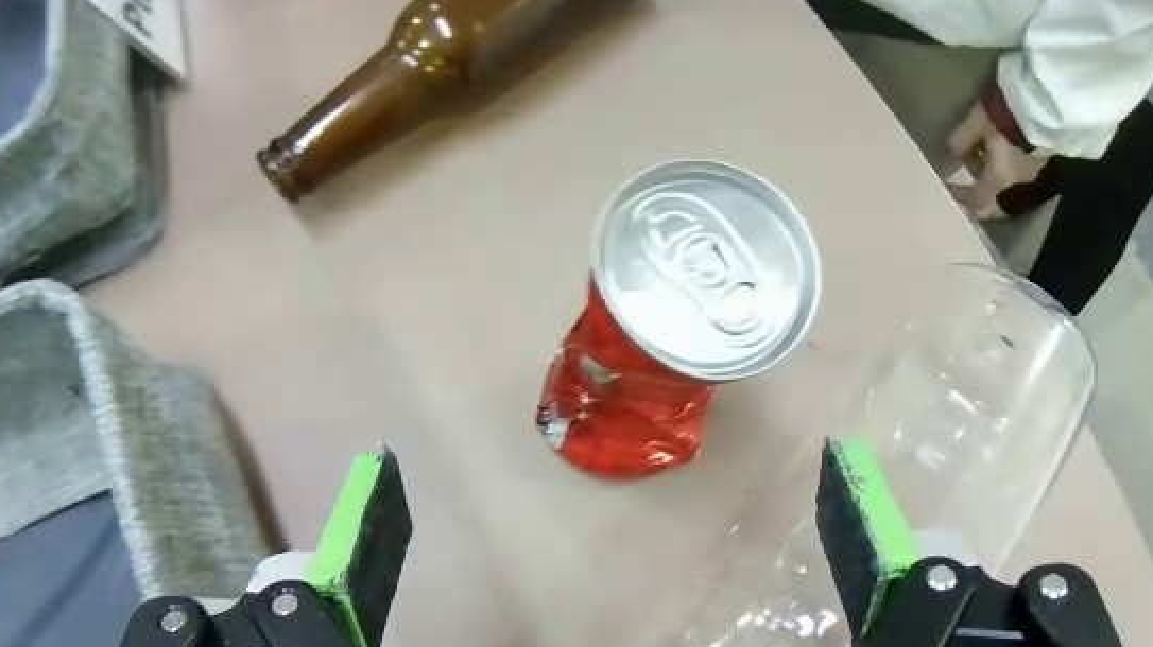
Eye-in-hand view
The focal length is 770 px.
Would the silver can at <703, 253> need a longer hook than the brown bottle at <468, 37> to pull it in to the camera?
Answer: no
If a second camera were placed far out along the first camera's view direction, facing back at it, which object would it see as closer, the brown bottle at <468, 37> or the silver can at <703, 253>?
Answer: the brown bottle
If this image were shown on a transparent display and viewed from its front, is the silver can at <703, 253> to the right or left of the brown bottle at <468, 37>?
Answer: right
